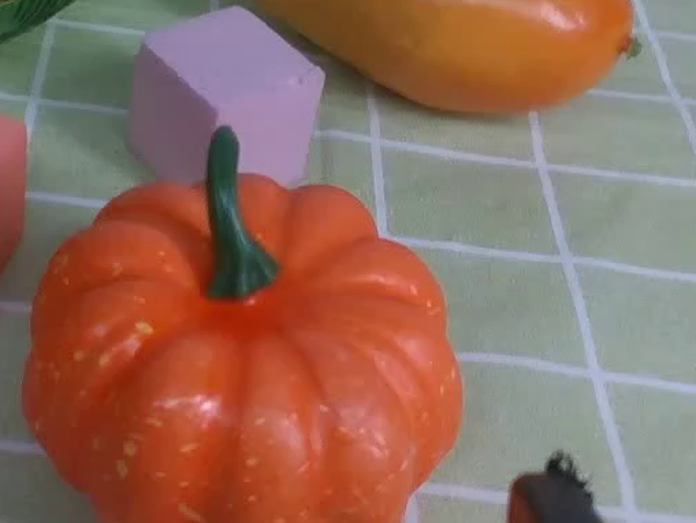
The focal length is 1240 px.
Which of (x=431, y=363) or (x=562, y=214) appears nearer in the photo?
(x=431, y=363)

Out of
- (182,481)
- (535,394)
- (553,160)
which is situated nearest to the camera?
(182,481)

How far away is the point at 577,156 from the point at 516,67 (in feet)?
0.143

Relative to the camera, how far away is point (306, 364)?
0.706 ft

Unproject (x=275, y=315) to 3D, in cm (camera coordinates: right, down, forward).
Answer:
(-1.3, 1.0, 22.4)

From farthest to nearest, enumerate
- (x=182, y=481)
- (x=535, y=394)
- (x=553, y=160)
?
(x=553, y=160), (x=535, y=394), (x=182, y=481)

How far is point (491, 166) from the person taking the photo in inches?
14.42

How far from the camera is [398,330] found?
0.228m

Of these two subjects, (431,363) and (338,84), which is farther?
(338,84)

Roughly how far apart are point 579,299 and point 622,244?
2.9 cm

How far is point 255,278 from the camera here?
22.5cm

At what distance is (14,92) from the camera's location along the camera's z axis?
0.347m

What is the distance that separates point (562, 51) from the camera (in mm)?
347

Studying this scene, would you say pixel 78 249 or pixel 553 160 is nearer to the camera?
pixel 78 249

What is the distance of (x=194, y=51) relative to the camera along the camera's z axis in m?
0.314

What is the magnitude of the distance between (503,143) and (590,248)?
47mm

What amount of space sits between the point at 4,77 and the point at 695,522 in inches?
8.55

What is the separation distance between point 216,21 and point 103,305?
0.431 ft

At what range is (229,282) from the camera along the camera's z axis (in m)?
0.224

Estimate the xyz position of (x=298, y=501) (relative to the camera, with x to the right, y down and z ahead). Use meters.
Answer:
(-0.008, 0.041, 0.213)

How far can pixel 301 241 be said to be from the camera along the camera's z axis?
24.1 centimetres

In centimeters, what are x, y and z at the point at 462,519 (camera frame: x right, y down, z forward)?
(2.4, 5.5, 27.0)
